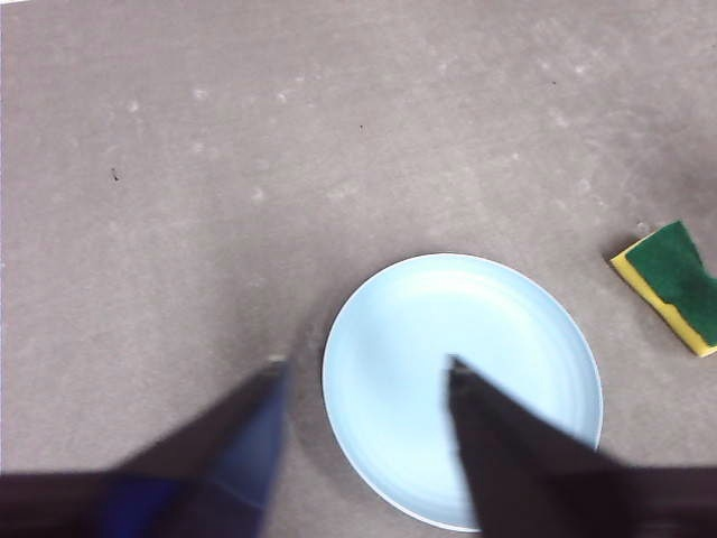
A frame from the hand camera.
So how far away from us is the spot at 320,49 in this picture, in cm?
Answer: ~57.3 cm
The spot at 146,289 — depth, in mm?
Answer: ~414 mm
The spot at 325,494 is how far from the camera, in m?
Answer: ~0.346 m
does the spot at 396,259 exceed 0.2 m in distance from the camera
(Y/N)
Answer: Y
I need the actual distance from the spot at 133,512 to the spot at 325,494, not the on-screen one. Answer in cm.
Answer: ~31.1 cm
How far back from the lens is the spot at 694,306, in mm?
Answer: ~409 mm
